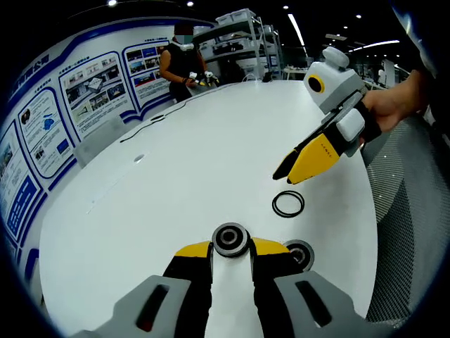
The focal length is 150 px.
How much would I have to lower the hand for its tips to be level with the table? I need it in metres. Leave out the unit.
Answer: 0.055
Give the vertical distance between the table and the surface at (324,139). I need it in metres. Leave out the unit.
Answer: 0.113
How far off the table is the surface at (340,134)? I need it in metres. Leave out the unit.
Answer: 0.117
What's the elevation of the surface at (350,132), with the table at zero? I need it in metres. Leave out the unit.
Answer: 0.120
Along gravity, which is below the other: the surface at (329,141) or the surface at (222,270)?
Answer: surface at (222,270)
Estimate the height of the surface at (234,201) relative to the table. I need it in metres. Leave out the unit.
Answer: 0.000
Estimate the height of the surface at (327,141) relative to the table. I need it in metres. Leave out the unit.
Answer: 0.112
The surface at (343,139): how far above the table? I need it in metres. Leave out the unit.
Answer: 0.114
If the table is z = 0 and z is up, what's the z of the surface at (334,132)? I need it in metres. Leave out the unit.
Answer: 0.118
